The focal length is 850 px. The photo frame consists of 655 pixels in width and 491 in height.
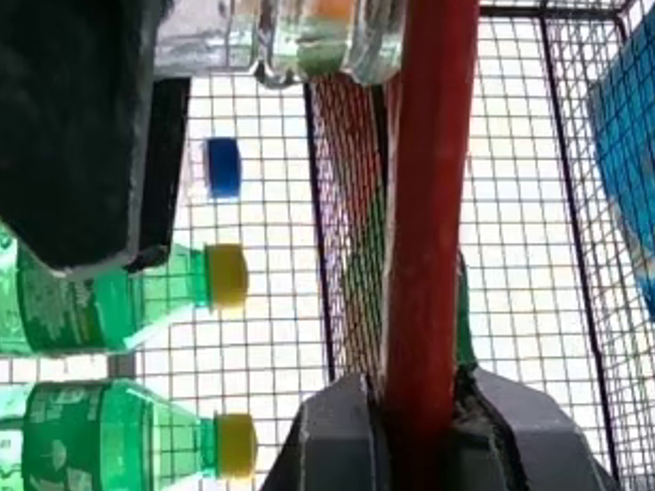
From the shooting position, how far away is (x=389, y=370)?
8.3 centimetres

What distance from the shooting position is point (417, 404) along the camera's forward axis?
8.1 cm

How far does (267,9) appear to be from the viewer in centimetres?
9.4

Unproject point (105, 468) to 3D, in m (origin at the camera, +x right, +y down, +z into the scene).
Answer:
(-0.093, 0.094, 0.348)

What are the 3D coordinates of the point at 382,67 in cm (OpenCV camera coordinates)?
(0.6, -1.9, 9.5)

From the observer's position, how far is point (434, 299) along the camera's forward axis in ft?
0.271

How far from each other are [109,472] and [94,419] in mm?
23

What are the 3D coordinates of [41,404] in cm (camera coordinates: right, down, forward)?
(-12.2, 6.8, 35.5)

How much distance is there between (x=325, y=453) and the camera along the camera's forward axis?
0.076 m

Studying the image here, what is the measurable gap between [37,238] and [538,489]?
0.049 metres

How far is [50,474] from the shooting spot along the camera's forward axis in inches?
13.68

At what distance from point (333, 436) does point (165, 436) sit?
0.293m

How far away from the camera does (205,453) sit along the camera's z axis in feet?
1.164

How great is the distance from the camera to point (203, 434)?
1.171 feet

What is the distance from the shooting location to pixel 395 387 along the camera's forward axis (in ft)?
0.269

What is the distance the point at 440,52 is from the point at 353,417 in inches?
1.38

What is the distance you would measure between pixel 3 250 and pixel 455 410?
31.8cm
